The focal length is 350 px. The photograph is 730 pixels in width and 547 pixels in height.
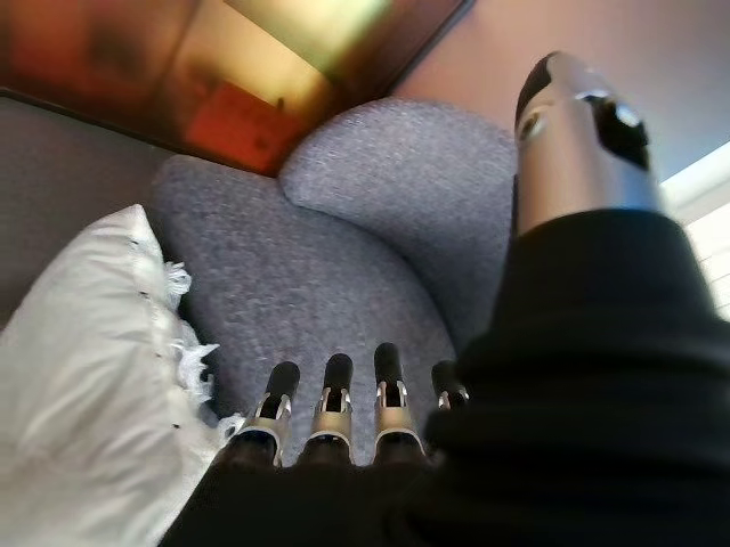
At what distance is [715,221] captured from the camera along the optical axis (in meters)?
1.09

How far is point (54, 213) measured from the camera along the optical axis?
72.5 centimetres

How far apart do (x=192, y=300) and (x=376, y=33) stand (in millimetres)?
974

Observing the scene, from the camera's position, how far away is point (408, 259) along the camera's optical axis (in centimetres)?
87.2

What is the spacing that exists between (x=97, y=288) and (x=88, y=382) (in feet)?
0.33

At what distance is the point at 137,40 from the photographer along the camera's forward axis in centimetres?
80.5

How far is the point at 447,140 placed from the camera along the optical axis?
0.70m

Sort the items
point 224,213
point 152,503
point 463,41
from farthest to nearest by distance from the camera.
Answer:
point 463,41 → point 224,213 → point 152,503

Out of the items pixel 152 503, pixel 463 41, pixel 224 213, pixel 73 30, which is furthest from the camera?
pixel 463 41

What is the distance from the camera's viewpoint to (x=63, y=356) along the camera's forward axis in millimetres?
340

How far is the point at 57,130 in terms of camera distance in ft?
2.70

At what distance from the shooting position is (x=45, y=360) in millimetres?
339

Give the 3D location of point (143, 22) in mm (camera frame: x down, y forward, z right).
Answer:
(-579, 780, -491)

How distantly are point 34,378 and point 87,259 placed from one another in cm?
13.0

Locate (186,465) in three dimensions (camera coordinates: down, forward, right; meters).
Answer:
(0.167, 0.313, -0.157)

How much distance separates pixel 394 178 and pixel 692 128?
635mm

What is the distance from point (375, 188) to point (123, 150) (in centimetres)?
71.5

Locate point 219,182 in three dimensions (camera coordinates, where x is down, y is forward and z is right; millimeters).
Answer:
(-146, 527, -215)

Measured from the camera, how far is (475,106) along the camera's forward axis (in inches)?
39.59

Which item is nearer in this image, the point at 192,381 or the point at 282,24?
the point at 192,381

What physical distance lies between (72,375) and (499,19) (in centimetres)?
122.4

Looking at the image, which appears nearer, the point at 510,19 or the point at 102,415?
the point at 102,415

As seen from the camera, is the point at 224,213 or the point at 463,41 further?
the point at 463,41
